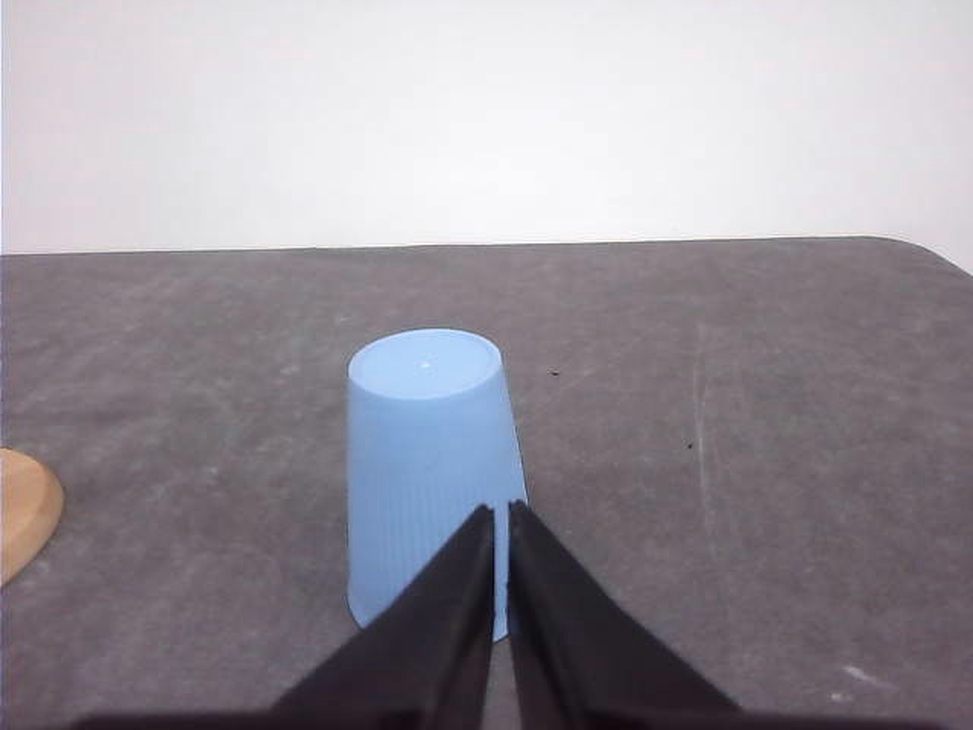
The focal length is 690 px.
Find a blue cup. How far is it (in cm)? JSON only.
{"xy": [434, 452], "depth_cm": 23.7}
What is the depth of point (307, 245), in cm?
73.4
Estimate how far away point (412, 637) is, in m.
0.080
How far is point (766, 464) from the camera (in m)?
0.373
